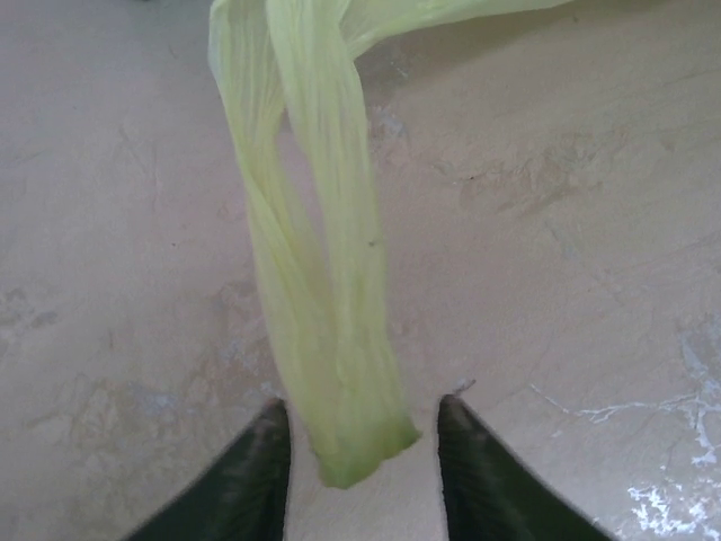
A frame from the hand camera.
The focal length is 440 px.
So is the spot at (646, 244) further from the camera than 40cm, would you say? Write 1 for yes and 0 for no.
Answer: 0
